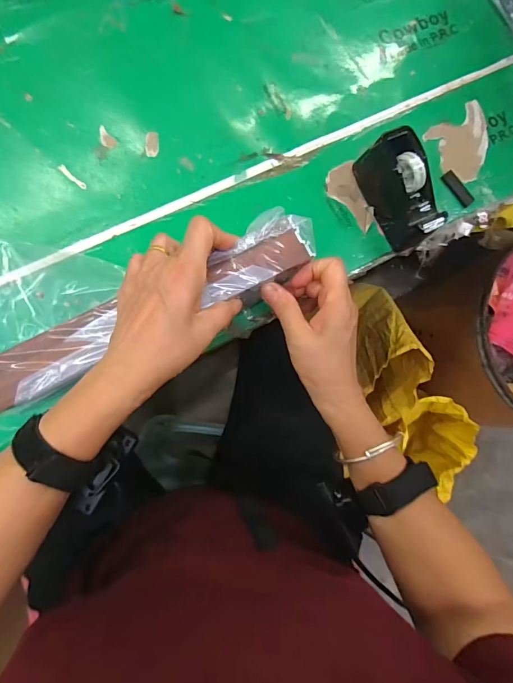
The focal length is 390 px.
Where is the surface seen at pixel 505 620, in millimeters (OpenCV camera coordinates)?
(186, 208, 292)

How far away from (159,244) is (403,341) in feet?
1.438

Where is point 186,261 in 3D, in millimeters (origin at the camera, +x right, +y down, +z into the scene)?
(-52, -61, 294)

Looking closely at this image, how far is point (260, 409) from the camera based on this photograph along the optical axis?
52.6 cm

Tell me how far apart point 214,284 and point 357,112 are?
292mm

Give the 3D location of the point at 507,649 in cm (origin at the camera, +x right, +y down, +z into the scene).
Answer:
(16.4, 20.1, 25.5)

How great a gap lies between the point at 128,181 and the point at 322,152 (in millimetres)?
220

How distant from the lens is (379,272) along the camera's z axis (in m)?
1.047

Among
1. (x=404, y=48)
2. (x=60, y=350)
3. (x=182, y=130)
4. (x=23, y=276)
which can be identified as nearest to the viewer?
(x=60, y=350)

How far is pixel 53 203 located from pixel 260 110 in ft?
0.811

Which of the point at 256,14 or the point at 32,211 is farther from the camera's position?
the point at 256,14

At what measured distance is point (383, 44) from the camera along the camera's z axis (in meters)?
0.466

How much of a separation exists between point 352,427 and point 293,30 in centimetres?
45.0

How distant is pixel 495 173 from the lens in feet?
1.571

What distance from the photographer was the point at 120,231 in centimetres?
41.1

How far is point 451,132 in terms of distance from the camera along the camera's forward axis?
47.2cm

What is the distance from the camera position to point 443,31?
48.5cm

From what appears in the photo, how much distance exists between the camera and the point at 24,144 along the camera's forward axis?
0.404 metres

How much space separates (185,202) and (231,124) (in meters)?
0.105

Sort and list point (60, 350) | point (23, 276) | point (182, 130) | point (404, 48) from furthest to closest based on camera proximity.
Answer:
point (404, 48) → point (182, 130) → point (23, 276) → point (60, 350)

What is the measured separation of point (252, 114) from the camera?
44.1 centimetres

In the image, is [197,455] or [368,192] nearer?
[368,192]
